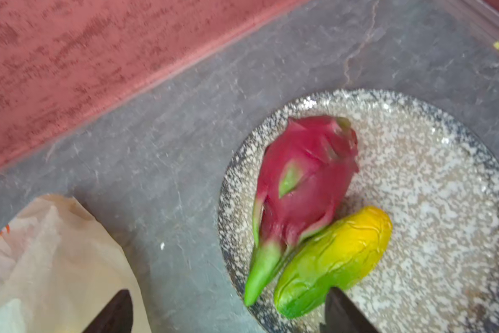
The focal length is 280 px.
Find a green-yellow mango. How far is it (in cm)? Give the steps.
Position in the image: (331, 263)
Edges: (274, 298), (392, 223)
Span in pixels = sqrt((392 - 274)^2 + (298 - 223)^2) = 140 px
Actual span ≈ 11.9 cm
Distance from the camera = focal length * actual span / span in pixels = 280 * 11.9 / 140 = 23.8 cm
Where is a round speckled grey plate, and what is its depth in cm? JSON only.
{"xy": [435, 206], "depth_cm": 26.8}
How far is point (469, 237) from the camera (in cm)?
24.7
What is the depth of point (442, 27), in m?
0.354
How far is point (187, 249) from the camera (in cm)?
35.6
